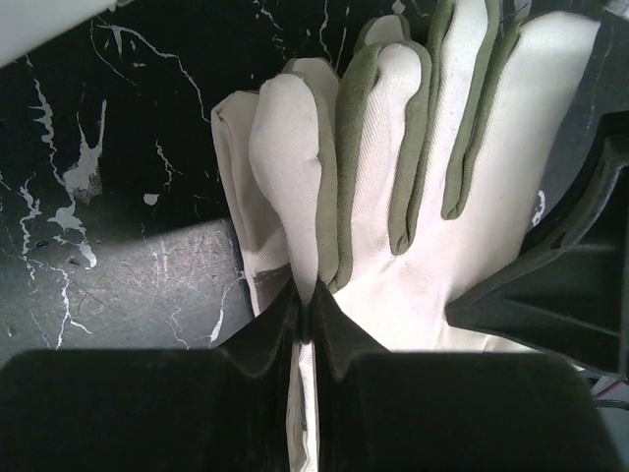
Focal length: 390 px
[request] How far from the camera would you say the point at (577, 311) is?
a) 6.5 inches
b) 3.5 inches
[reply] a
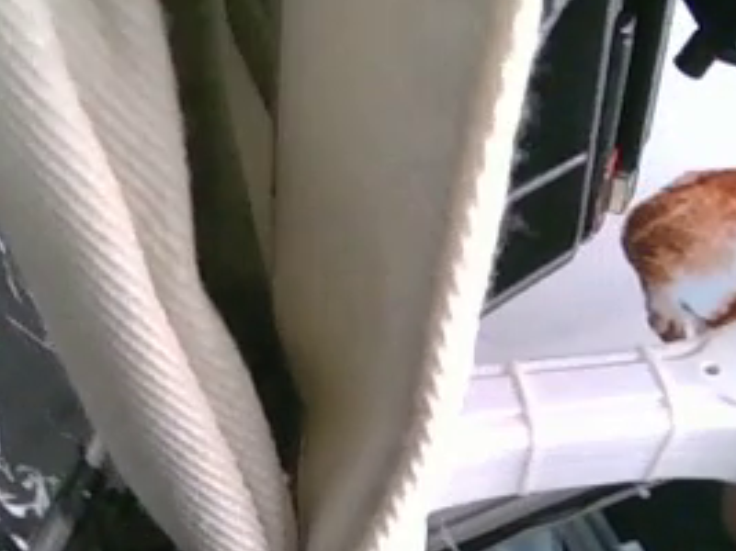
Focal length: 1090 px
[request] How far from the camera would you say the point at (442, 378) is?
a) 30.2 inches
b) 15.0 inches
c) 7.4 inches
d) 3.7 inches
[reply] d
